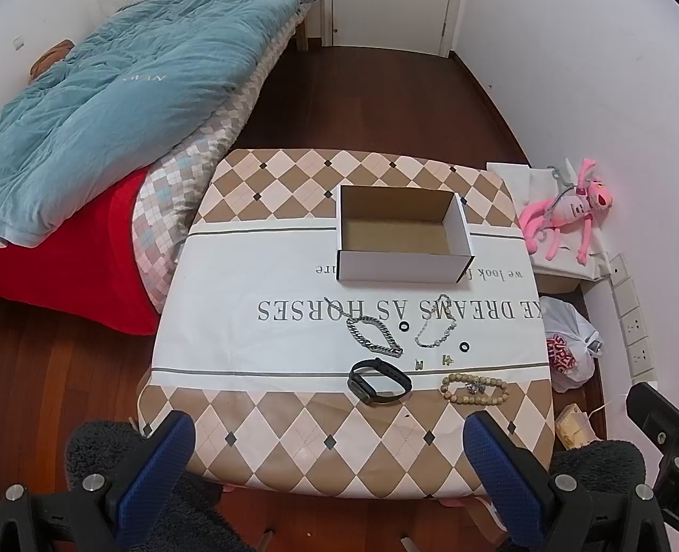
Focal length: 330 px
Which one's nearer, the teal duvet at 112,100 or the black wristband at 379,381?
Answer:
the black wristband
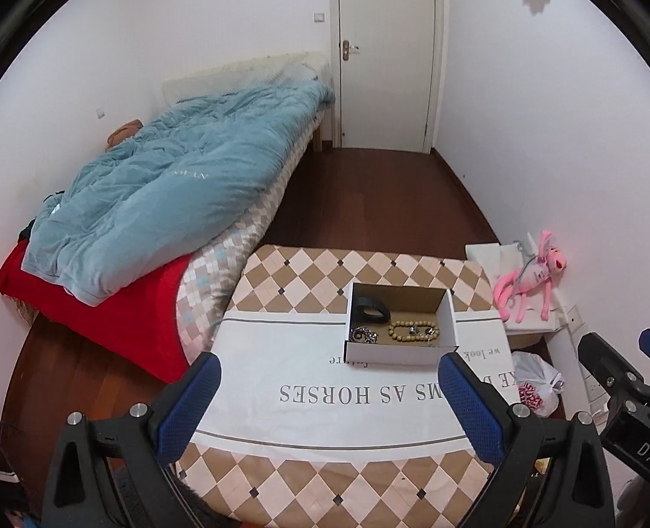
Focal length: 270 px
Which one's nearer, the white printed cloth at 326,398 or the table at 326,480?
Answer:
the table
